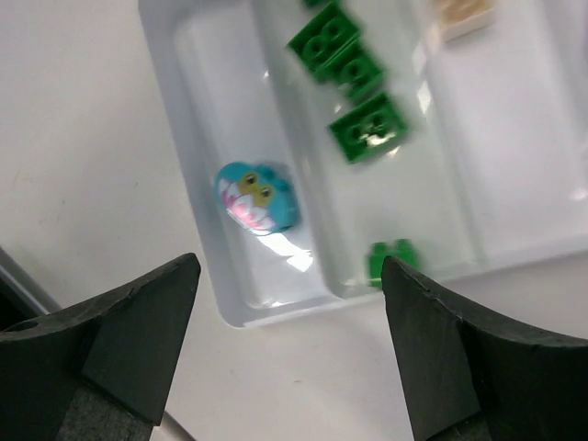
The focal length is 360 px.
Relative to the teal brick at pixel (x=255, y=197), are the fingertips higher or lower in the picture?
lower
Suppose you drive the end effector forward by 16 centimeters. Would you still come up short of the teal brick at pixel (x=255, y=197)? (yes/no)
no
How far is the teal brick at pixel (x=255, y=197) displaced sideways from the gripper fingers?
2.8 centimeters left
